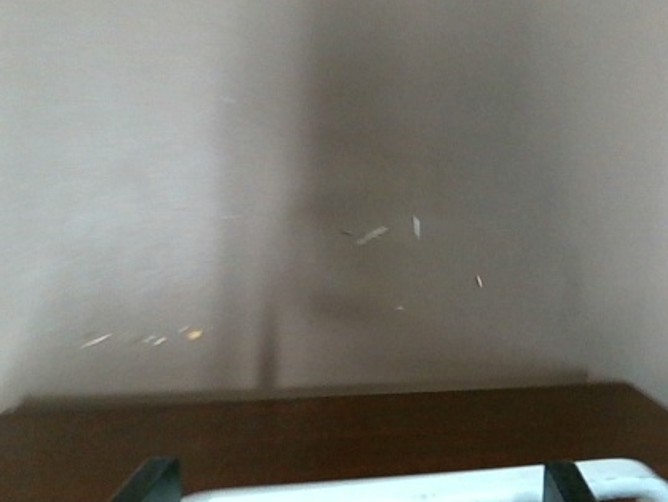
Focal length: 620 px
(1) Guess how far the spot at (440, 26) is from the lens. (in cm)
Solution: 30.0 cm
(2) Depth estimate for the spot at (158, 333), please. (in cm)
Solution: 31.1 cm
(3) What's the camera depth reading for the spot at (479, 394)? (in cm)
Solution: 33.5 cm
(4) Estimate the camera's range to the spot at (34, 129). (in cm)
Solution: 28.5 cm
(5) What distance separates the spot at (211, 215) from the camera? (in cm)
Solution: 30.4 cm
(6) What's the distance from my viewpoint to the spot at (254, 227)? (in cm)
Solution: 30.8 cm
